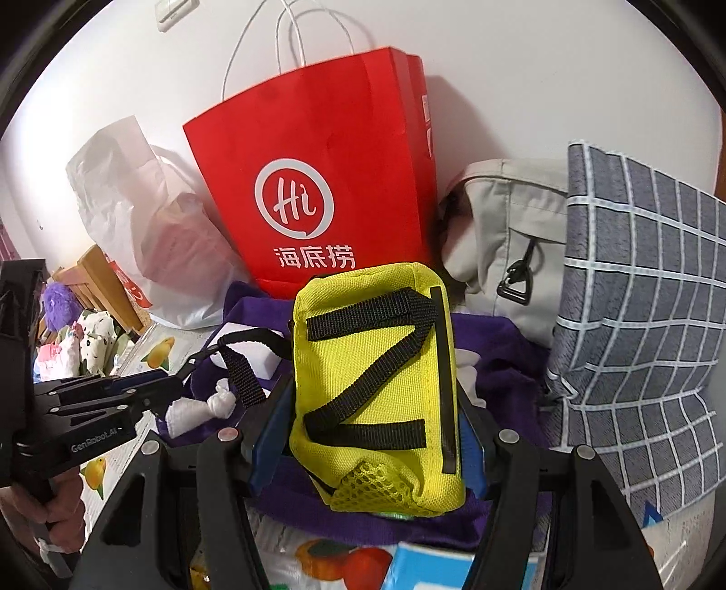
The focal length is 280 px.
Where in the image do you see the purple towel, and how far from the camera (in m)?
(499,354), 0.217 m

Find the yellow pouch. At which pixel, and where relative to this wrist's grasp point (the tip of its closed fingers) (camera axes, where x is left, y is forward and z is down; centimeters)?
[377, 377], offset (-0.2, -2.8, -1.1)

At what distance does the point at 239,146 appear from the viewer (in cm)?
20.7

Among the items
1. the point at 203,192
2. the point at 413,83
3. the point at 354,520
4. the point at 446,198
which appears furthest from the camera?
the point at 203,192

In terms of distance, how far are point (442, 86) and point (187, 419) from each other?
1.431 feet

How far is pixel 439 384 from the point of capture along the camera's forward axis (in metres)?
0.093

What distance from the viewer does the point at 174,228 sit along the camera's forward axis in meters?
0.279

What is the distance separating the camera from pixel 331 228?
250 mm

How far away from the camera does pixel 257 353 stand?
27.5 centimetres

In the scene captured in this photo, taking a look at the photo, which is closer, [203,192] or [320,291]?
[320,291]

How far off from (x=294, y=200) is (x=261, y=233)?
6.8 cm

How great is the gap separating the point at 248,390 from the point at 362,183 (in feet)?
0.584

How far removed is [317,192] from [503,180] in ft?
0.521

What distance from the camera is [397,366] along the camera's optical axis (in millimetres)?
100

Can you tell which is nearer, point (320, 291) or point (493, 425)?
point (493, 425)

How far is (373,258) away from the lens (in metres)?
0.262

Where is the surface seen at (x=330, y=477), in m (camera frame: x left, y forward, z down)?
(0.014, 0.086, 0.060)

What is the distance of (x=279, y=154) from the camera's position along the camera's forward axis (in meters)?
0.206

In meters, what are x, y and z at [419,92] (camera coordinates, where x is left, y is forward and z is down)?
(-0.044, 0.191, -0.193)

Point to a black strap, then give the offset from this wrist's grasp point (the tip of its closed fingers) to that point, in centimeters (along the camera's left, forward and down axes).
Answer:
[241, 363], offset (5.8, -1.7, -1.2)
